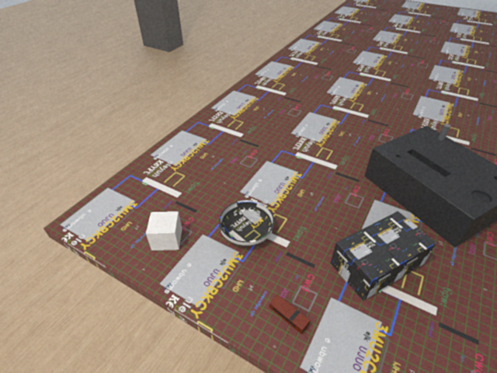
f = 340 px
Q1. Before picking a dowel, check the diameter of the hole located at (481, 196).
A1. 3 cm

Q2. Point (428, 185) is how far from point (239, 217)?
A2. 34 cm

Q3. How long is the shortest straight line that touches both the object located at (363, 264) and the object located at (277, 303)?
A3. 9 cm

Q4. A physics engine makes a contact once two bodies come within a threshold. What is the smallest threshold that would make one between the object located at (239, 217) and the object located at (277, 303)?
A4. 9 cm

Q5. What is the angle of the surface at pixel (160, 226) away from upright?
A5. 90 degrees

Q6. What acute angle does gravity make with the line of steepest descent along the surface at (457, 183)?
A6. 90 degrees

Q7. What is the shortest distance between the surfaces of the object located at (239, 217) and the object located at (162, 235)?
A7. 7 cm

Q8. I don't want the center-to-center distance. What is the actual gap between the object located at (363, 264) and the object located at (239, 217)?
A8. 11 cm

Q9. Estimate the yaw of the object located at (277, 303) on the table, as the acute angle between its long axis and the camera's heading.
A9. 47 degrees

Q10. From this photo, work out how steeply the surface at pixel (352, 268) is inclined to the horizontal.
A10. 90 degrees

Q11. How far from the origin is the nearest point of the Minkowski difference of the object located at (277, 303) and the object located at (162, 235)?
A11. 18 cm

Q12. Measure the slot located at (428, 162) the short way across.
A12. 2 cm

